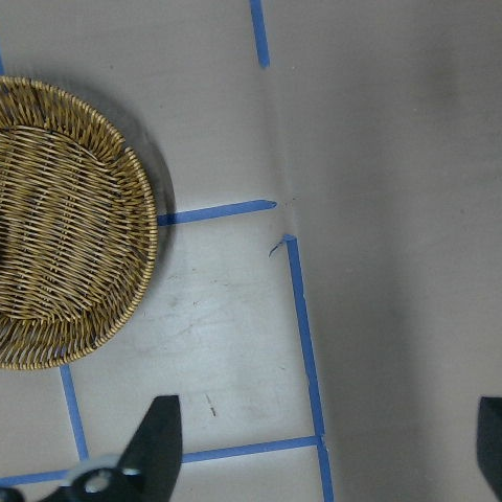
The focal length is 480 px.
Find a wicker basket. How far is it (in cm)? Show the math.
Position in the image: (38, 167)
Edges: (49, 85), (49, 366)
Span in the image = 366 − 85 = 281 px
Physical span ≈ 24.3 cm
Distance = focal length × physical span / span in the image = 480 × 24.3 / 281 = 41.5 cm
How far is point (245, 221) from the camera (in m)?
0.449
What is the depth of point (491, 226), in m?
0.447
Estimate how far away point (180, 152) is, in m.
0.442
